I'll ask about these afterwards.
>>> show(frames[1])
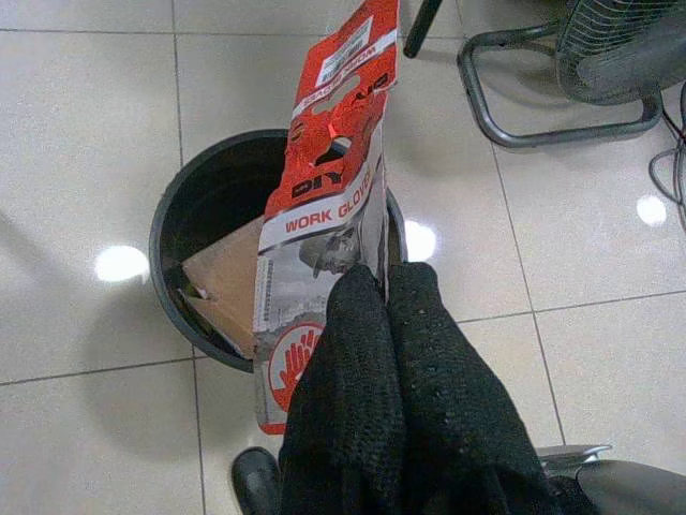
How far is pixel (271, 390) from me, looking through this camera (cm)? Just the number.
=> 14.1
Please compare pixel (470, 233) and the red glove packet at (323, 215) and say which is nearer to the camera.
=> red glove packet at (323, 215)
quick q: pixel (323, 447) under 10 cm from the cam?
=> yes
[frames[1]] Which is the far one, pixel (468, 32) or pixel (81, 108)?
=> pixel (468, 32)
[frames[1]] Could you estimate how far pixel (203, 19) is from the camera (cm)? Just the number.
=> 75.7
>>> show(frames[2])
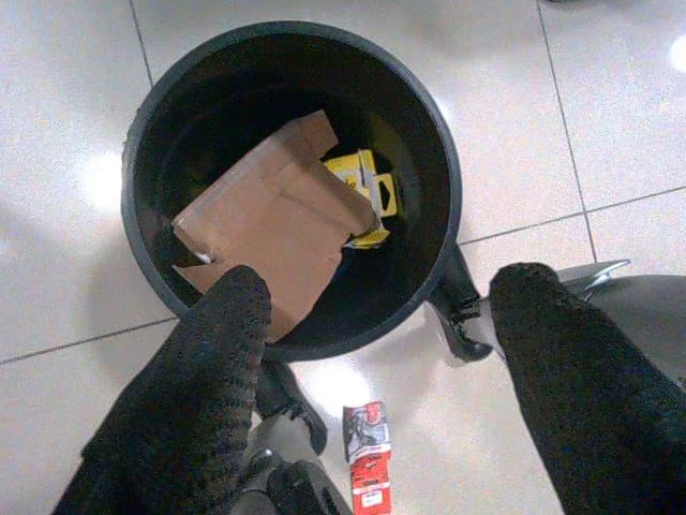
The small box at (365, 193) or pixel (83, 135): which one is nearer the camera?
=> small box at (365, 193)
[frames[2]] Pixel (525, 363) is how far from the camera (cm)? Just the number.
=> 8.5
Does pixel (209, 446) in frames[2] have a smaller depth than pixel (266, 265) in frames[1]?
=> yes
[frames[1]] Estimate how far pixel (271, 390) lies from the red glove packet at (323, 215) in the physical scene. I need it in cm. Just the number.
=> 5.9
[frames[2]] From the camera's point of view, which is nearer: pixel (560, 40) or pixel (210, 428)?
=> pixel (210, 428)
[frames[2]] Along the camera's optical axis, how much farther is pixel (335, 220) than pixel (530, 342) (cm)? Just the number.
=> 34.0
